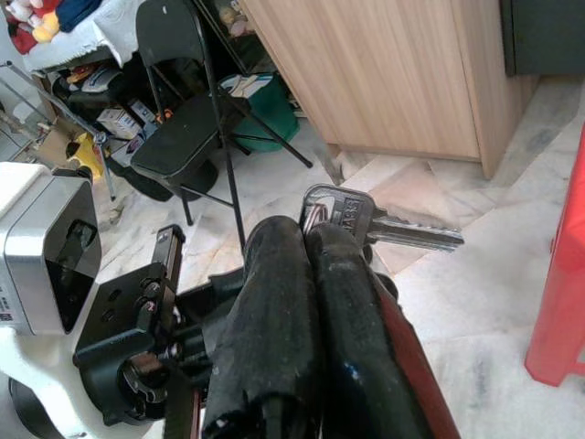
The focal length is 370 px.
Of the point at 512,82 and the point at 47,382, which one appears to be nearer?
the point at 47,382

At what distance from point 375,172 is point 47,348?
1.25 m

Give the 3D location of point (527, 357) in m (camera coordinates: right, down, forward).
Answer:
(0.476, 0.283, 0.732)

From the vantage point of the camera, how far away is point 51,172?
0.429 feet

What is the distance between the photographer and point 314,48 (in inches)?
39.91

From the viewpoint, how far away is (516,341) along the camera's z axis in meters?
0.80

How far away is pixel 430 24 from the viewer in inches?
30.10

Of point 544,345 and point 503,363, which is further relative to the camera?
point 503,363

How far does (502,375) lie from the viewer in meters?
0.77

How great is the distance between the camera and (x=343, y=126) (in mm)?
1244

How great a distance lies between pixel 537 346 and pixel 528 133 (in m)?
0.70

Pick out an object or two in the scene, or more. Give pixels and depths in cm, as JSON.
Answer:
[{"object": "silver key", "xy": [393, 231], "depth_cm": 13.9}]

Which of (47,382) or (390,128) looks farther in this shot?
(390,128)

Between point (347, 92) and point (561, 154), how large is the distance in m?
0.61

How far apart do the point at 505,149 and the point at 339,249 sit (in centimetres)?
118.9

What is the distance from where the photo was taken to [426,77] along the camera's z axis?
883 millimetres

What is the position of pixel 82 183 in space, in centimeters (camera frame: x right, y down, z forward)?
(-7.3, -1.1, 13.1)

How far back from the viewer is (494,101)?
94.3 cm
